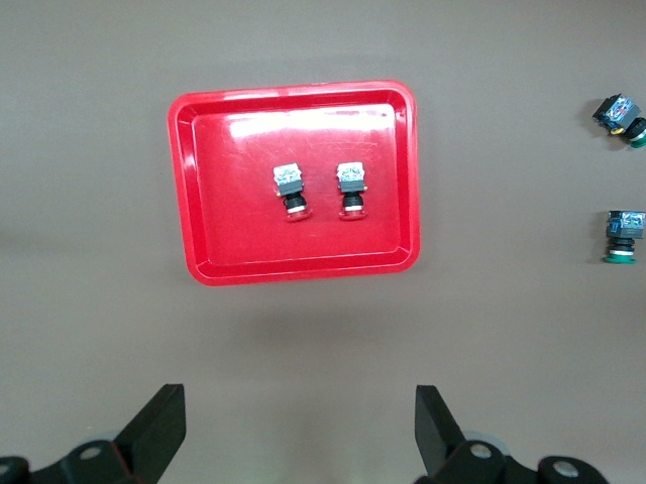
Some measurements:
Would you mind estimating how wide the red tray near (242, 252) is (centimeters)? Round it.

33 centimeters

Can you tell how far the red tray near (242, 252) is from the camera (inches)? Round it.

23 inches

